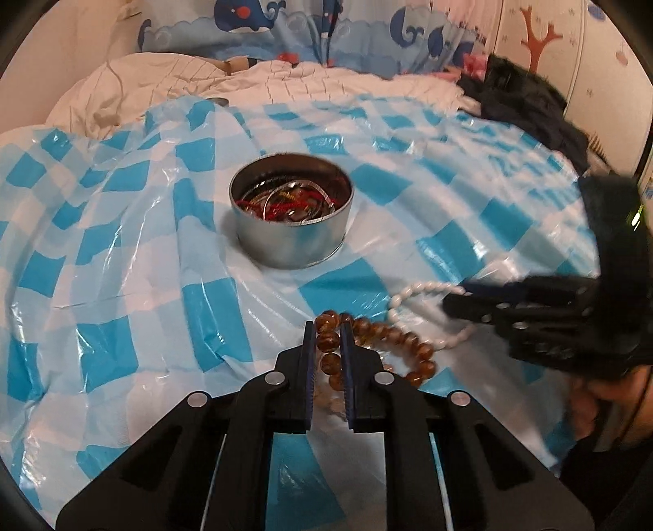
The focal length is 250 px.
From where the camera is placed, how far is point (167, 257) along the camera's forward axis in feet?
0.538

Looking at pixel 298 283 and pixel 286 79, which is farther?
pixel 286 79

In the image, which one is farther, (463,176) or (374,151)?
(374,151)

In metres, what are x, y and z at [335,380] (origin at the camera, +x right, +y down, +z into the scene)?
(0.005, 0.055, 0.112)

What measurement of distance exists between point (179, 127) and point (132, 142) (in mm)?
129

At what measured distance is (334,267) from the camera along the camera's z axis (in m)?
0.188

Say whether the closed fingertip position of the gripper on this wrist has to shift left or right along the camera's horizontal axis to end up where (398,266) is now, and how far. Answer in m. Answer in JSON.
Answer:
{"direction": "right", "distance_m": 0.056}

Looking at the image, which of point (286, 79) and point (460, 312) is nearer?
point (460, 312)

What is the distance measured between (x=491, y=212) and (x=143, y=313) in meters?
0.348

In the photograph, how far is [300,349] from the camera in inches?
3.82

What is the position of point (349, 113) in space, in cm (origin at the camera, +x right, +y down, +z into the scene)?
(4.5, -27.6, 39.4)

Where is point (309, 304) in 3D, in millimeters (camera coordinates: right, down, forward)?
(-10, 27, 178)

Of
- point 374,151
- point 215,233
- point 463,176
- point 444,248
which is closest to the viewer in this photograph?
point 215,233

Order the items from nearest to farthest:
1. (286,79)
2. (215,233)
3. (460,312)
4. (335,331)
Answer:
(335,331), (460,312), (215,233), (286,79)

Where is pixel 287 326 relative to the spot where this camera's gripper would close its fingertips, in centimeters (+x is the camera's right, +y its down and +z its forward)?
(-2.3, 0.3, 2.5)

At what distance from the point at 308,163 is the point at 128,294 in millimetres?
191

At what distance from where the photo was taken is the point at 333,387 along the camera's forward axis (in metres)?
0.114

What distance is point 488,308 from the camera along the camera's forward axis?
13.4cm

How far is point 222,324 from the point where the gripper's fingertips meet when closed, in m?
0.065

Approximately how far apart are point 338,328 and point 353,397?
6.0 centimetres

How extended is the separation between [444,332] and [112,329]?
245mm

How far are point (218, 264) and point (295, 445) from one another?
11.7 centimetres

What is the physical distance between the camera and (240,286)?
0.153 m

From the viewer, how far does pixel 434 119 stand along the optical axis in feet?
1.498

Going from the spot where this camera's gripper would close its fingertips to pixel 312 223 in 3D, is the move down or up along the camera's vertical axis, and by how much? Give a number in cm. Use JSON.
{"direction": "up", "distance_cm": 6.3}

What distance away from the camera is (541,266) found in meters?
0.195

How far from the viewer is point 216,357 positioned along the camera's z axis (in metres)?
0.136
